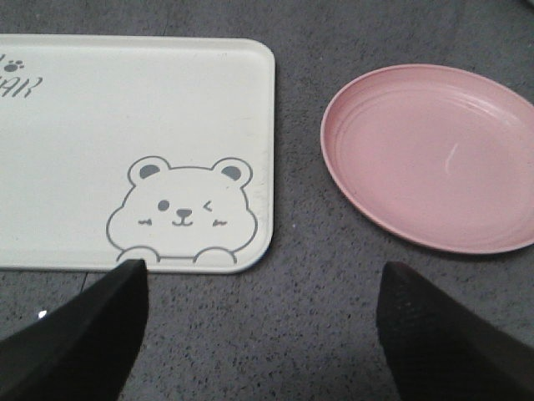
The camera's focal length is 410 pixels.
Question: Euclidean distance, fingertips → the pink plate located at (x=427, y=145)? Tell me briefly.
Answer: Close to 11.3 in.

Question: Gripper pointing at the tray located at (x=136, y=149) with under 1.9 in of offset from its axis? Reply YES or NO.
Answer: NO.

Question: how far forward along the tool axis is the tray located at (x=136, y=149) relative to the finger tips
Tell me briefly.
Answer: 9.9 in.

